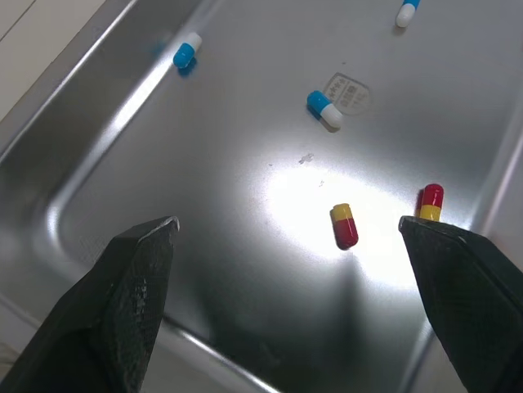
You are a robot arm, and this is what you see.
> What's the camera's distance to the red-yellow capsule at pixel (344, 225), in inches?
About 5.2 inches.
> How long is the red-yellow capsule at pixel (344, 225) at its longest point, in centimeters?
Best guess, 1.8 centimeters.
